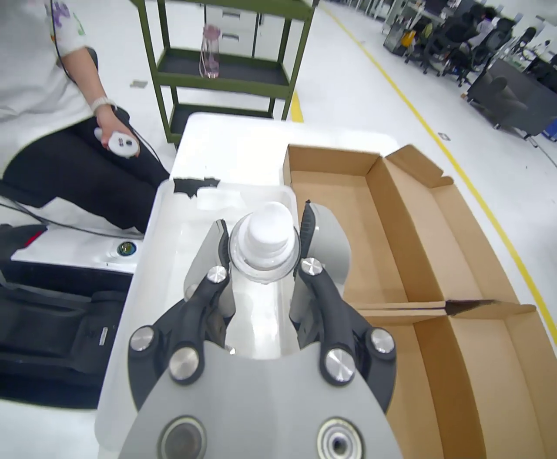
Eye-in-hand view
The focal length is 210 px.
Who is nearer to the camera, pixel (189, 61) or pixel (252, 326)? Answer in a sentence.
Answer:
Looking at pixel (189, 61) and pixel (252, 326), what sits nearer the lens is pixel (252, 326).
Along the viewing direction, how far away is pixel (153, 365)? Answer in a sentence.
Answer:
From the look of it, pixel (153, 365) is 6.2 cm from the camera.
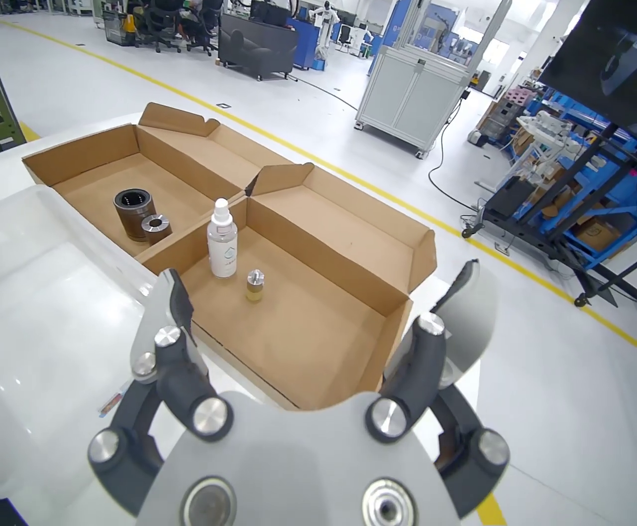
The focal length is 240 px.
Who is nearer to the camera, pixel (258, 435) or pixel (279, 149)? Answer in a sentence.
Answer:
Looking at pixel (258, 435) and pixel (279, 149), what sits nearer the lens is pixel (258, 435).
Along the viewing direction, how far away is pixel (84, 360)? Answer in a sentence.
Answer:
From the look of it, pixel (84, 360) is 26.8 cm from the camera.
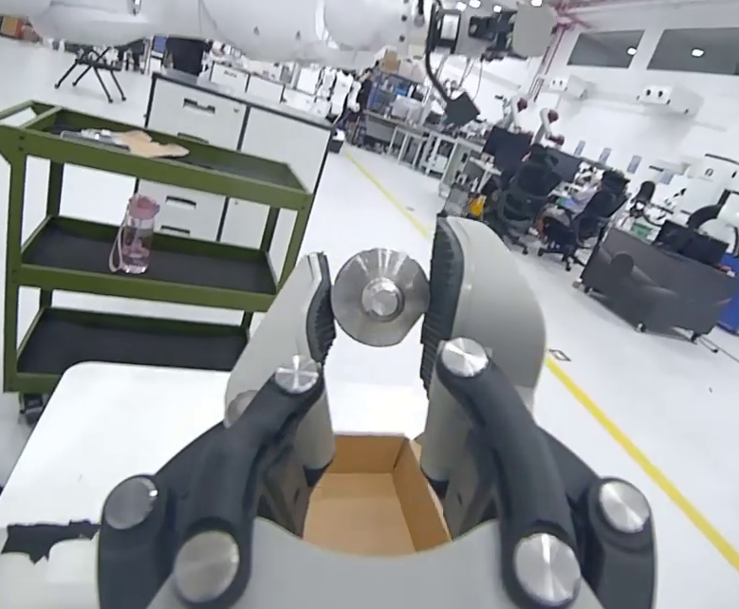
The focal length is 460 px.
Who is nearer to the camera, pixel (96, 195) or pixel (434, 58)? Answer in a sentence.
Answer:
Looking at pixel (96, 195) and pixel (434, 58), what sits nearer the lens is pixel (434, 58).
Along the viewing direction, how far away is pixel (571, 386)? Answer in a sentence.
Answer:
From the look of it, pixel (571, 386) is 218.3 cm from the camera.
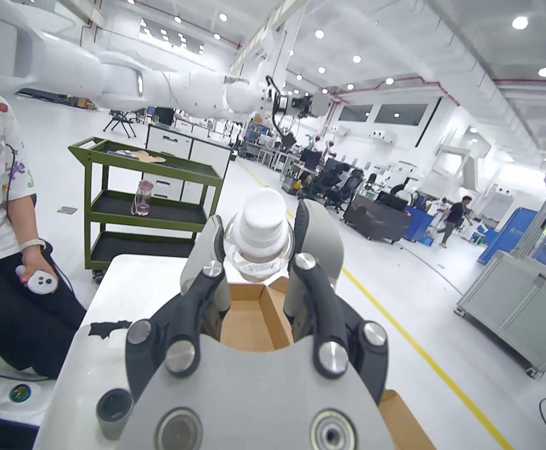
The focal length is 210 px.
Who is nearer to the camera, pixel (68, 142) or pixel (438, 262)? Answer in a sentence.
Answer:
Looking at pixel (68, 142) and pixel (438, 262), what sits nearer the lens is pixel (68, 142).
Along the viewing direction, how far away is pixel (56, 192)? Answer in a sentence.
Answer:
From the look of it, pixel (56, 192) is 174.3 cm from the camera.
